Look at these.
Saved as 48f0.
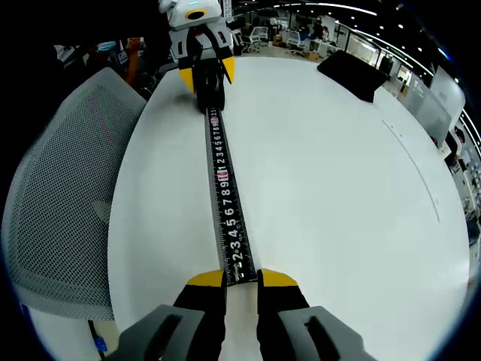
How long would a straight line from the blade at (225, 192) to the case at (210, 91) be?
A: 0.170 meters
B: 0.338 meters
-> A: 0.170 meters
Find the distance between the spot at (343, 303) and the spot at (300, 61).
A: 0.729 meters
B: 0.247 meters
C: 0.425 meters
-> A: 0.729 meters
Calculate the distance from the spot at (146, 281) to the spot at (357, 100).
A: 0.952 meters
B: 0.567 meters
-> B: 0.567 meters
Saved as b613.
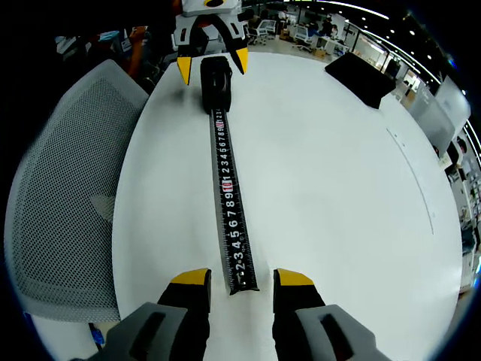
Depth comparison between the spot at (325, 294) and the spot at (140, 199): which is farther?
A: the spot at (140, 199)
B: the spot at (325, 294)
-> A: the spot at (140, 199)
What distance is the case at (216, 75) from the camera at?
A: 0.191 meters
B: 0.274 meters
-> A: 0.191 meters
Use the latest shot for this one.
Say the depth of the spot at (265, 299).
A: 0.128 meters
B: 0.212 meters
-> A: 0.128 meters
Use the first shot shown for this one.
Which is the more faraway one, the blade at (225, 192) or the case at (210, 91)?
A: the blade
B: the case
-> B: the case
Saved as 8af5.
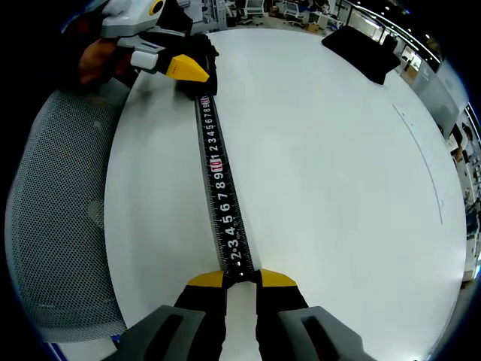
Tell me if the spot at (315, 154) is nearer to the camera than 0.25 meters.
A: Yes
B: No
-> A: Yes
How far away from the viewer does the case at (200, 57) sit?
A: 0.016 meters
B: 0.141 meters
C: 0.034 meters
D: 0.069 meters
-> B: 0.141 meters
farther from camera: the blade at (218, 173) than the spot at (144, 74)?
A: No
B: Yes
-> A: No
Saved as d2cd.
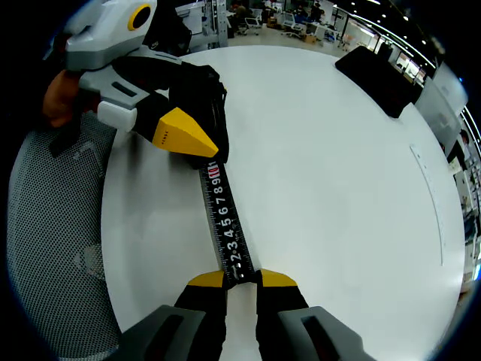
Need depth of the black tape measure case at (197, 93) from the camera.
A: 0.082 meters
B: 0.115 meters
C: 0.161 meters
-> B: 0.115 meters
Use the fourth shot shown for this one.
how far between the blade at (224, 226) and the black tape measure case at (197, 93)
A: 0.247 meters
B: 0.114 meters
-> B: 0.114 meters
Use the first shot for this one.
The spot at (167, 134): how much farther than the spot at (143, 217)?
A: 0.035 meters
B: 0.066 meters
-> B: 0.066 meters
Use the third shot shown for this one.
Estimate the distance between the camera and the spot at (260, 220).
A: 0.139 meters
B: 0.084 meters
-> A: 0.139 meters
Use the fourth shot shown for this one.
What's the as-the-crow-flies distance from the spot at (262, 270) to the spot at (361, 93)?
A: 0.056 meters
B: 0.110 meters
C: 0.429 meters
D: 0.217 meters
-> C: 0.429 meters
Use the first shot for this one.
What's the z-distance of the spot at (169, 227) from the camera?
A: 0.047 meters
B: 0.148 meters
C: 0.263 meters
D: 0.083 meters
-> B: 0.148 meters
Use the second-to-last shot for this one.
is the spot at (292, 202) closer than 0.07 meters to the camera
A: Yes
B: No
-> B: No
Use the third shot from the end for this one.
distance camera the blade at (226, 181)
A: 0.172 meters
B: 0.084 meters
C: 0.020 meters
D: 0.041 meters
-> A: 0.172 meters
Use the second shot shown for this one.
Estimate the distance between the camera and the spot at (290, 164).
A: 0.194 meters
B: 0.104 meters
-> A: 0.194 meters
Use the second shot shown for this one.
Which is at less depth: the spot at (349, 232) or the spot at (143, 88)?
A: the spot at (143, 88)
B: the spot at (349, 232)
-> B: the spot at (349, 232)
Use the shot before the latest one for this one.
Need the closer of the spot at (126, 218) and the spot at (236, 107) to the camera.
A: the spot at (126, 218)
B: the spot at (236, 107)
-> A: the spot at (126, 218)
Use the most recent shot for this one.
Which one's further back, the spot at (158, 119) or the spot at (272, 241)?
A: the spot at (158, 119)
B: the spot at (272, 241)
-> B: the spot at (272, 241)
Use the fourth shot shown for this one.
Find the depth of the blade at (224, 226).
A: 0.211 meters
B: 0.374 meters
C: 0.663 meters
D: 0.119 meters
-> D: 0.119 meters
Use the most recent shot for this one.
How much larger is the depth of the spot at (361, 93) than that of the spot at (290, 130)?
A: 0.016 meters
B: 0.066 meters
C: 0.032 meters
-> B: 0.066 meters
